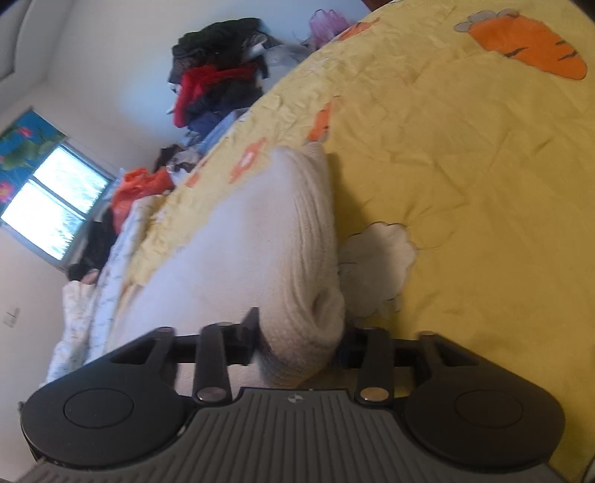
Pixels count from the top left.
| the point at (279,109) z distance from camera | 49.2 centimeters |
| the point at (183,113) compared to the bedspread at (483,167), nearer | the bedspread at (483,167) |
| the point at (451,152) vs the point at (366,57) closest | the point at (451,152) |
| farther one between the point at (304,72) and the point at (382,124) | the point at (304,72) |
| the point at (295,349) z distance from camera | 9.9 centimeters |
